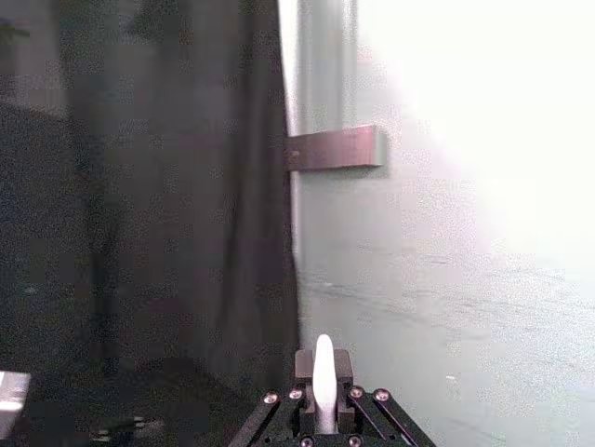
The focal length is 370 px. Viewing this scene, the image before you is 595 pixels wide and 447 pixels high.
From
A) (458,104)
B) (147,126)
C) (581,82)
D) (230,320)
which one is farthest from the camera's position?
(230,320)

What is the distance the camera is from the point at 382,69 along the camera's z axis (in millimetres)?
791

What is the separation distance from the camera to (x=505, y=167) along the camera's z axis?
2.121 feet

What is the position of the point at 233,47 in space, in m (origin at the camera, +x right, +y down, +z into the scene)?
(-0.156, -0.440, 0.905)

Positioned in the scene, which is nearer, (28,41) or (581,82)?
(581,82)

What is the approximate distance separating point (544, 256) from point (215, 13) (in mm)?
877

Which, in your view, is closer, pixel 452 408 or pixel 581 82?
pixel 581 82

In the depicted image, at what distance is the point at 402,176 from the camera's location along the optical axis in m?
0.784

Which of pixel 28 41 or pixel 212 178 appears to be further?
pixel 212 178

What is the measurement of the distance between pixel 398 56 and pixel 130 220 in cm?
68.4

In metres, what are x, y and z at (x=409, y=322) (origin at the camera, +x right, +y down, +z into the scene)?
(0.247, 0.216, 0.799)

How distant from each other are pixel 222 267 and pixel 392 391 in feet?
1.669

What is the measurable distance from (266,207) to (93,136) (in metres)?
0.427

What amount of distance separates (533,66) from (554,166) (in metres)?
0.170

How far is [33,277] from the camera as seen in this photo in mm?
720

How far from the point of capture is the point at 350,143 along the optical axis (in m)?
0.819

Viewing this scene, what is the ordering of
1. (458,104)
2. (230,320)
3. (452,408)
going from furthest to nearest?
(230,320) → (452,408) → (458,104)

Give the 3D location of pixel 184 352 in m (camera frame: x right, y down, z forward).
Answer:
(-0.291, 0.332, 0.944)

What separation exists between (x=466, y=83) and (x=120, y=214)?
0.760 meters

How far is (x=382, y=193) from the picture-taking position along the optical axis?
2.688 feet

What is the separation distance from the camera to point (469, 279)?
70.3 centimetres

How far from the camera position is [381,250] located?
2.734ft

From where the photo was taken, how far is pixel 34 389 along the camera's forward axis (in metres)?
0.743
